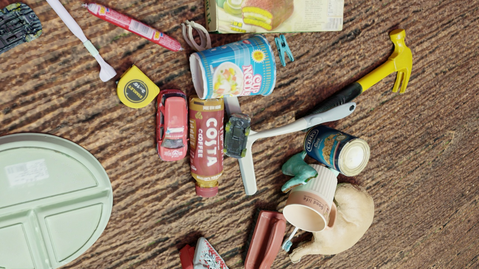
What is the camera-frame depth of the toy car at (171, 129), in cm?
55.9
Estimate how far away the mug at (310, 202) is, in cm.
67.4
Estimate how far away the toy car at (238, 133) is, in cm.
60.1
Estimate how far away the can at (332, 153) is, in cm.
67.1
